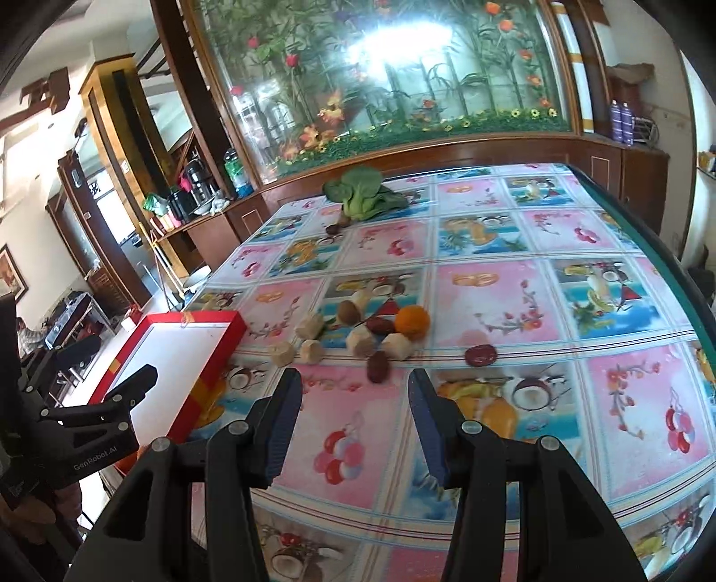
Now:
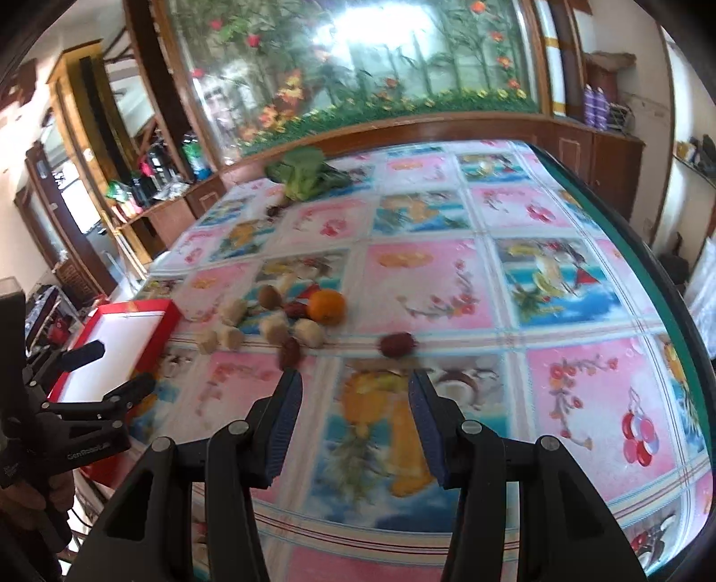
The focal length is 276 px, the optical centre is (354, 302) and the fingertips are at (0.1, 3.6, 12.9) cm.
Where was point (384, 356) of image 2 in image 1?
[469, 366]
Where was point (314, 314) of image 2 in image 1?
[401, 329]
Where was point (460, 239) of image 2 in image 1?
[520, 260]
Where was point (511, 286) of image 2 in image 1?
[570, 302]
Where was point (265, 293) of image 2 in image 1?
[345, 308]
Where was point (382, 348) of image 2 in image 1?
[467, 359]
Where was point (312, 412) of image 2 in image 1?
[404, 420]
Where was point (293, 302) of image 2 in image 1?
[373, 317]
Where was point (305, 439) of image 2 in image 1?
[400, 446]
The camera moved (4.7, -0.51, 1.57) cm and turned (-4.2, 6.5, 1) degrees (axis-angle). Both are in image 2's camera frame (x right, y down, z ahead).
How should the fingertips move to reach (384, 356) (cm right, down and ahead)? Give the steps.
Match in image 1: (469, 366)
Lens distortion: too large to triangulate
Depth by eye ≈ 20.2 cm
Right of the camera = (x − centre x) × depth ÷ focal length = (384 − 354) × 20.2 ÷ 276 = 2.2 cm
Down from the camera = (y − centre y) × depth ÷ focal length = (356 − 302) × 20.2 ÷ 276 = 4.0 cm
Offset = (right, down, depth) − fingertips = (2.2, 4.0, 20.2) − (0.1, 3.6, 12.9) = (2.1, 0.4, 7.3) cm
Between the fingers? no
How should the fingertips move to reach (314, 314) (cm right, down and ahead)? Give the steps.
Match in image 1: (401, 329)
Lens distortion: small
Corrected for the turn = (401, 329) rotated by (4.2, -6.5, -1) degrees = (369, 308)
Parallax in x = 369 − 314 = 55 px
Pixels from centre = 369 − 354 = 15 px
Depth = (focal length × move right − pixels from centre × move ahead) ÷ parallax = (276 × 4.7 − 15 × 1.57) ÷ 55 = (1297.2 − 23.55) ÷ 55 = 1273.65 ÷ 55 = 23.2 cm
Right of the camera = (x − centre x) × depth ÷ focal length = (314 − 354) × 23.2 ÷ 276 = -3.4 cm
Down from the camera = (y − centre y) × depth ÷ focal length = (314 − 302) × 23.2 ÷ 276 = 1.0 cm
Offset = (right, down, depth) − fingertips = (-3.4, 1.0, 23.2) − (0.1, 3.6, 12.9) = (-3.5, -2.6, 10.3) cm
Between the fingers? no
